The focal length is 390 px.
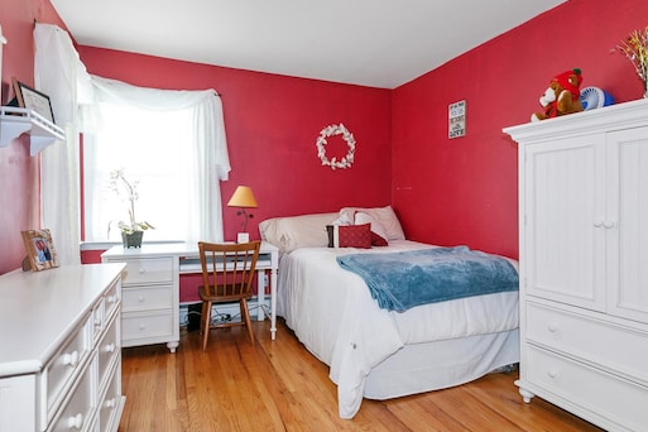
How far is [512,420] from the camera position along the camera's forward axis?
213cm

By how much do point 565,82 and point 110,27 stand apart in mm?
3130

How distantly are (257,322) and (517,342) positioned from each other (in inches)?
85.9

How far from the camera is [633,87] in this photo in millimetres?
2195

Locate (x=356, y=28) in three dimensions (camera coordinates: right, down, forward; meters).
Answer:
(0.25, -1.42, 2.90)

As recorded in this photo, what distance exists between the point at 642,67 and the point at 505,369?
1.98 meters

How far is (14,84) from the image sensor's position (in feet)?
5.82

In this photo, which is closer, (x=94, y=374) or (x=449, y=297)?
(x=94, y=374)

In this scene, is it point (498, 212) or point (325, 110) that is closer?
point (498, 212)

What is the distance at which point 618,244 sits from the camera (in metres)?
1.85

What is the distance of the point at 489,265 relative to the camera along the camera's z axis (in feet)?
8.33

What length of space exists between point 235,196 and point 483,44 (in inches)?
95.7

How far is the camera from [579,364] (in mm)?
2032

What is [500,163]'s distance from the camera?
3086 millimetres

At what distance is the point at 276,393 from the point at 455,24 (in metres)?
2.80

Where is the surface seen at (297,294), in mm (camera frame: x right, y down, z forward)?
(-217, 638, 3244)

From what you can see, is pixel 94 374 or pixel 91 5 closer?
pixel 94 374

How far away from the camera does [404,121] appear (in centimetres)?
430

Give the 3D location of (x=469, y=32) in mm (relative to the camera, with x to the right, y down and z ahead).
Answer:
(1120, -1421, 2980)

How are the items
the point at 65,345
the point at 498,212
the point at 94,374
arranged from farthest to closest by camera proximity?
the point at 498,212 → the point at 94,374 → the point at 65,345

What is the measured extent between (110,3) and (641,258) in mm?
3320

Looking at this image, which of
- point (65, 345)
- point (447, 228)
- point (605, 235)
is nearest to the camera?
point (65, 345)

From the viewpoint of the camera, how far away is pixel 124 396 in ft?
7.34
